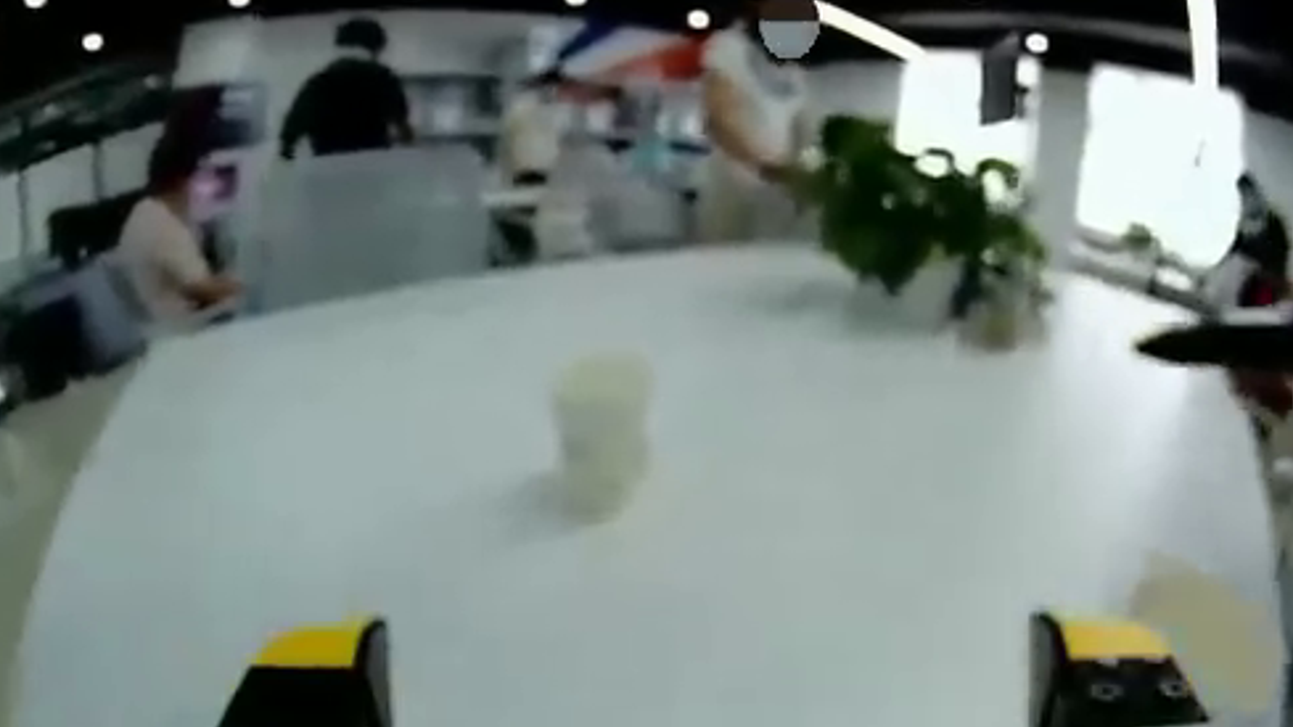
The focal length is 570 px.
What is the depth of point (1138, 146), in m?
3.668
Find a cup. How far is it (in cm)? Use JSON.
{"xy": [604, 392], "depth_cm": 33.9}
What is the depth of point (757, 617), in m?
0.274
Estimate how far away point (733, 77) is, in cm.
142.5
